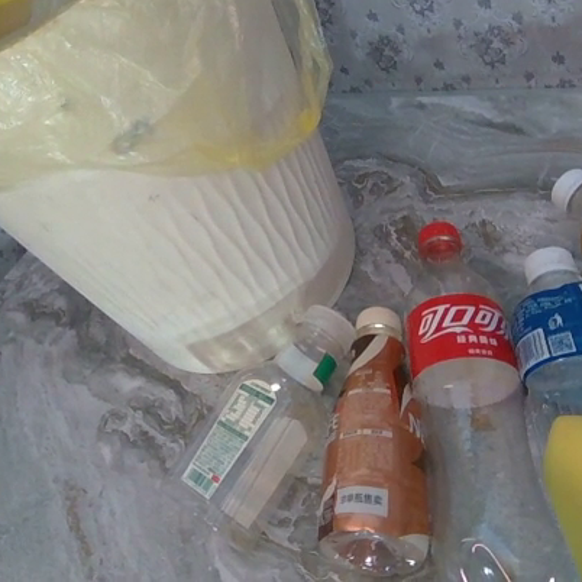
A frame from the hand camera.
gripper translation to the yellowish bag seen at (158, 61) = Left by 4.7cm, up by 3.4cm, forward by 19.5cm
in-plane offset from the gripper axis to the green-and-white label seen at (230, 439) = Left by 1.9cm, down by 19.2cm
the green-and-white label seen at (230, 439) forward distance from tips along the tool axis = 19.3cm
